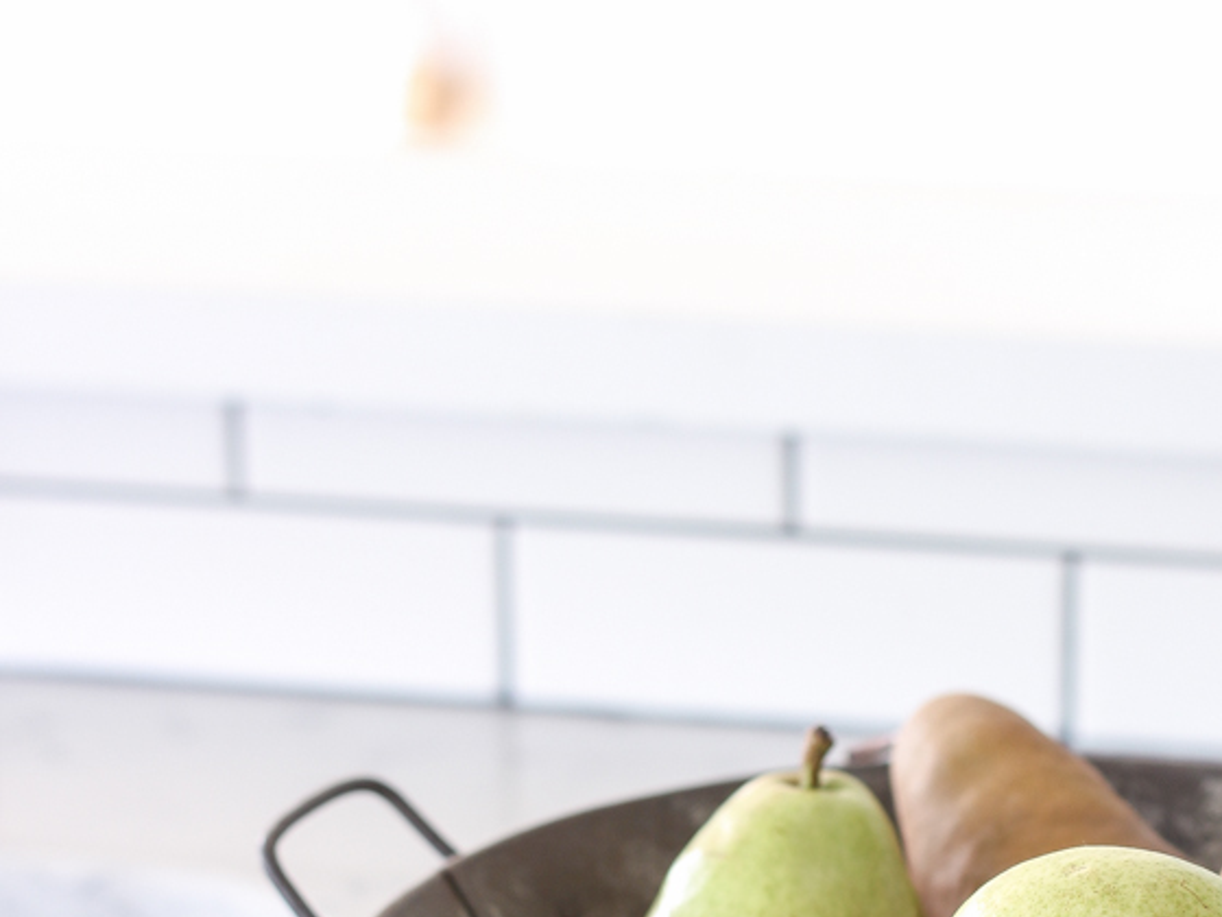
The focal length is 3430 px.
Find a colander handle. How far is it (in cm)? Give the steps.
Location: (319, 802)
Endpoints: (267, 870), (441, 832)
Apparent size = √((441 - 267)² + (870 - 832)²) = 178 px
Actual size ≈ 4.2 cm
Distance from the camera = focal length · actual size / apparent size = 3430 · 4.2 / 178 = 80.9 cm
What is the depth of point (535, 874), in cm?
84.3
